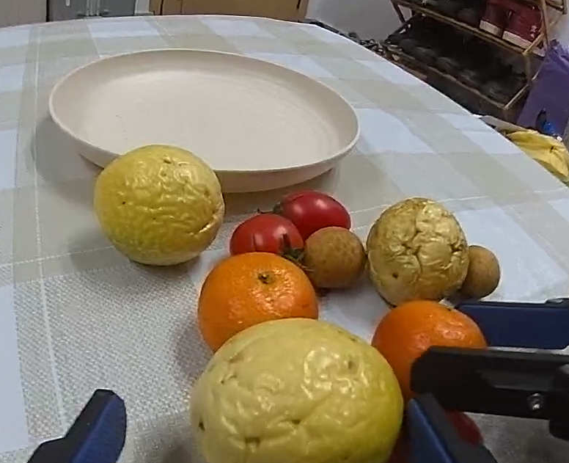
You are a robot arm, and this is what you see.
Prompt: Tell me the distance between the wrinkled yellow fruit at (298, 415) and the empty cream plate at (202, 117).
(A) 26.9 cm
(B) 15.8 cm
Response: A

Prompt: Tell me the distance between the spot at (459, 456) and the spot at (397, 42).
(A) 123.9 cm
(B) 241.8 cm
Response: B

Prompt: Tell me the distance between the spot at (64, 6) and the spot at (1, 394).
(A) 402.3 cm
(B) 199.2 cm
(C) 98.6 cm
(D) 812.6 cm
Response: B

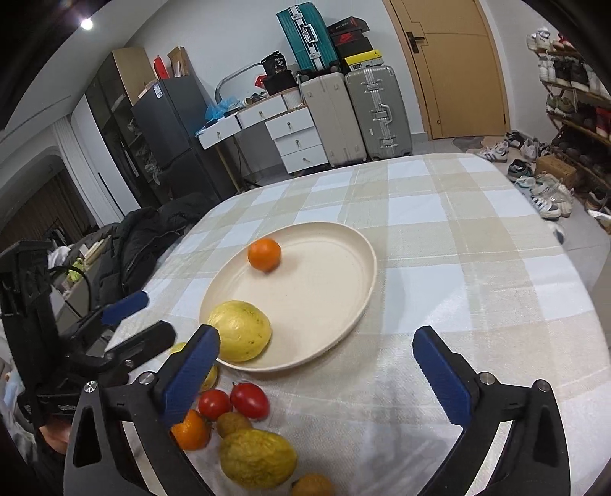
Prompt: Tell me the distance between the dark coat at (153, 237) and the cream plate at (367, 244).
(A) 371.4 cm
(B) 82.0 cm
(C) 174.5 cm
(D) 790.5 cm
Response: B

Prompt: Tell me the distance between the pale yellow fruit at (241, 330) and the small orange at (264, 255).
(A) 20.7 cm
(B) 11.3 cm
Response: B

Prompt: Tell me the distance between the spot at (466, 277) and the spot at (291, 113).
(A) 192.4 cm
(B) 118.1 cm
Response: A

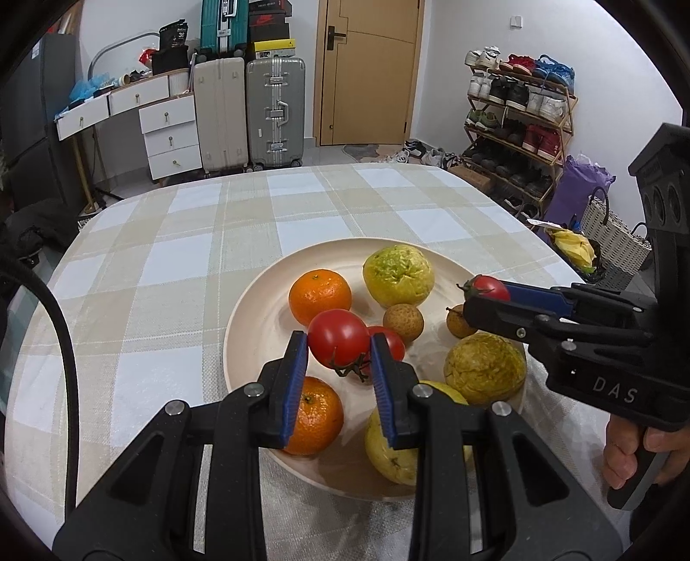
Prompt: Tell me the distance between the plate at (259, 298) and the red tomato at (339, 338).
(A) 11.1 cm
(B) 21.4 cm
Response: A

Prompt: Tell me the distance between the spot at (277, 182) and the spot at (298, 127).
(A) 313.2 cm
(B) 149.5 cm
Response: B

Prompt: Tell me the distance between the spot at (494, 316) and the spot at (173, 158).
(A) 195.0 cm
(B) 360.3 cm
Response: A

